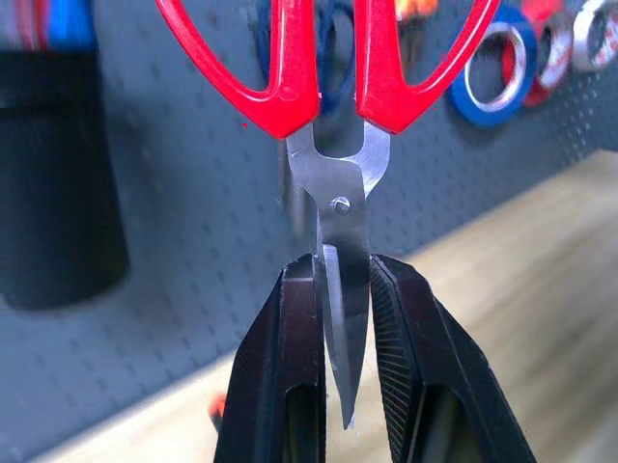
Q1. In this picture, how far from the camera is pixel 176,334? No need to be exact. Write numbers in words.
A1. Thirty-four centimetres.

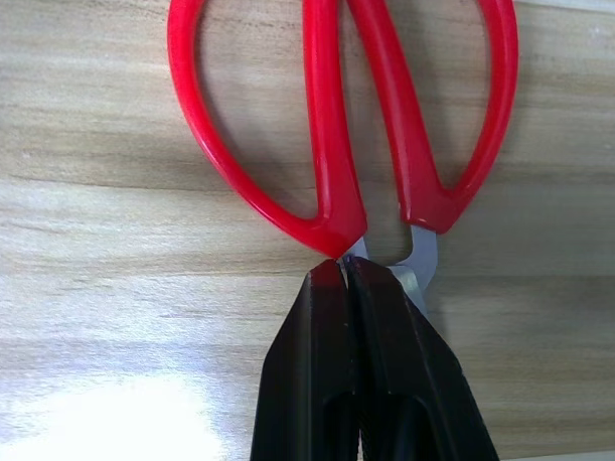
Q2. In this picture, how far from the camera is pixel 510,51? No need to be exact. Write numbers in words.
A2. Eleven centimetres.

